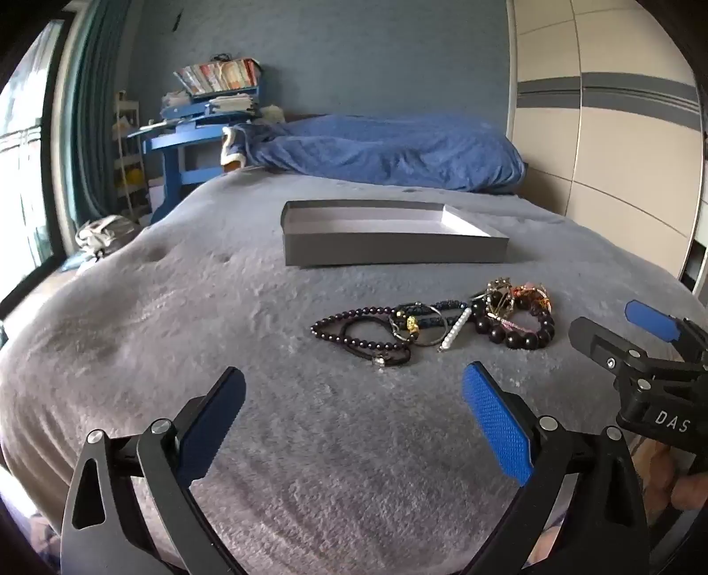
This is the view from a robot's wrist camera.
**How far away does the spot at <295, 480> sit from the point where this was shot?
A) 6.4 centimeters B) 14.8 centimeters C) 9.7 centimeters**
C

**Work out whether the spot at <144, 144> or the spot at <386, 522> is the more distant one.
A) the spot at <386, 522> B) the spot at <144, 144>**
B

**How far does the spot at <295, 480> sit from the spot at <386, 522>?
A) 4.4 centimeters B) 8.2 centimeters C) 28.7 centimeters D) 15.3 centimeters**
A

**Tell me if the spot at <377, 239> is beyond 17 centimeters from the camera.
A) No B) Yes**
B

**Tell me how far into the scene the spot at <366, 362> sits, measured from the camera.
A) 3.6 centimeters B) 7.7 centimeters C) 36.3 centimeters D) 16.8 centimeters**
D

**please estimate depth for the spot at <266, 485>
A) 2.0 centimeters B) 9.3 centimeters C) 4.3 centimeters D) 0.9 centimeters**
B

